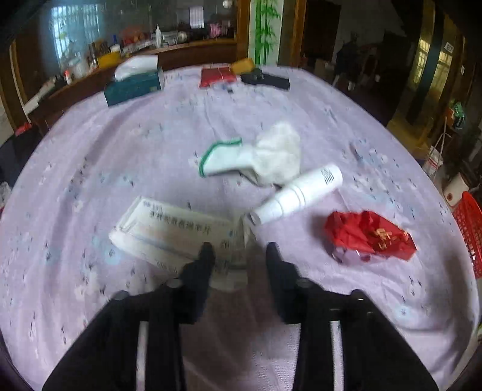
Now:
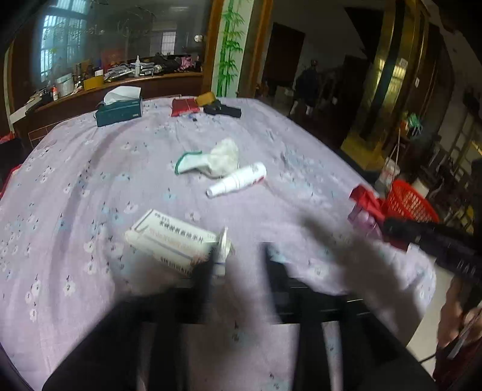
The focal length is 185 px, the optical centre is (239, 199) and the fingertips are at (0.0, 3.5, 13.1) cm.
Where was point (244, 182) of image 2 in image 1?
[311, 198]
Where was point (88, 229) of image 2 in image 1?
[78, 265]
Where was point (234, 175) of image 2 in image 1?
[296, 187]
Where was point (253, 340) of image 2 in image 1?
out of view
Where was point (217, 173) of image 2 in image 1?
[268, 180]
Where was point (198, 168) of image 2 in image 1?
[237, 169]
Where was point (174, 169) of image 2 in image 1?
[198, 168]
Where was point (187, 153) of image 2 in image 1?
[219, 143]
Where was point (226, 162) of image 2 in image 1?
[284, 163]
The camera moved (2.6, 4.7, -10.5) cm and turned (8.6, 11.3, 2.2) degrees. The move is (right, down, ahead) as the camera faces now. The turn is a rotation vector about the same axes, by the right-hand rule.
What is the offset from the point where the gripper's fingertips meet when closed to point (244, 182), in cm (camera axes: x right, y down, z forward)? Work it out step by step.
In image 1: (311, 198)
Lens distortion: small
Without the rotation = (311, 198) rotated by (-8.6, -11.3, -2.2) degrees = (272, 223)
Shift in y = 223 − 182 = 41 px
Pixels from centre = 223 − 199 = 24 px
Depth = (focal length × move down − pixels from centre × move ahead) ÷ shift = (185 × 4.7 − 24 × (-10.5)) ÷ 41 = (869.5 − (-252)) ÷ 41 = 1121.5 ÷ 41 = 27.4 cm
Right of the camera ≈ 0.6 cm
Down from the camera ≈ -2.6 cm
From the fingertips = (right, down, depth) − fingertips = (0.6, -2.6, 27.4) − (0.0, 3.5, 13.1) = (0.6, -6.1, 14.3) cm
Would the fingertips close on that exact spot? no
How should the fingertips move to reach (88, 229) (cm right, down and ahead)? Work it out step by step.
In image 1: (78, 265)
Lens distortion: too large to triangulate
Depth ≈ 18.0 cm
Right of the camera ≈ -19.9 cm
Down from the camera ≈ 3.9 cm
From the fingertips = (right, down, depth) − fingertips = (-19.9, 3.9, 18.0) − (0.0, 3.5, 13.1) = (-19.9, 0.4, 4.9) cm
Would the fingertips close on that exact spot? no
